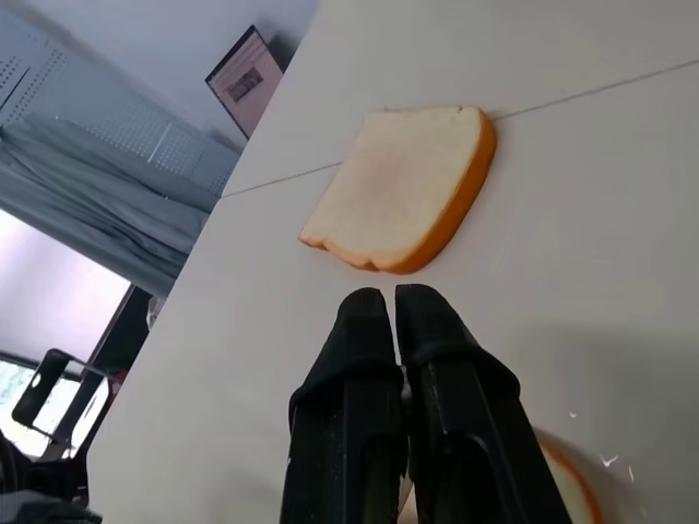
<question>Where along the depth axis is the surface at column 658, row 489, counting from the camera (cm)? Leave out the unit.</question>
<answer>10.9</answer>
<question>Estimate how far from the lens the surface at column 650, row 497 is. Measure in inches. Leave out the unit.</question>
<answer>4.3</answer>
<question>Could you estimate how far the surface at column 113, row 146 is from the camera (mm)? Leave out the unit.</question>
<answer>1278</answer>
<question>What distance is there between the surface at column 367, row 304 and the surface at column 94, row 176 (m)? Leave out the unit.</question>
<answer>1.391</answer>
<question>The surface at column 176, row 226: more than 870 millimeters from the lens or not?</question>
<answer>Yes</answer>
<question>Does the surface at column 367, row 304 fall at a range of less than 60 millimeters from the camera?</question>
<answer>No</answer>
